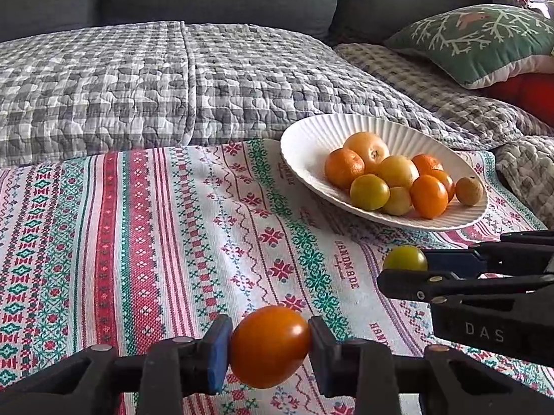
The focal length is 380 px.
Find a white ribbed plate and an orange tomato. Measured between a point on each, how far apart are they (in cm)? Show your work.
White ribbed plate: at (311, 137), depth ≈ 38.1 cm
Orange tomato: at (270, 343), depth ≈ 13.0 cm
Difference across the image ≈ 14.9 cm
Depth difference = 38.1 - 13.0 = 25.1 cm
Straight-line distance = √(difference across the image² + depth difference²) = √(14.9² + 25.1²) = 29.2 cm
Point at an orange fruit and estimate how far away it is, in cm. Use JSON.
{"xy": [343, 164], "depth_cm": 32.3}
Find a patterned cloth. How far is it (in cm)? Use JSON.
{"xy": [10, 271], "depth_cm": 22.8}
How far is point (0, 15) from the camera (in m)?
0.575
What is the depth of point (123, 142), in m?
0.350
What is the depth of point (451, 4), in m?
0.808
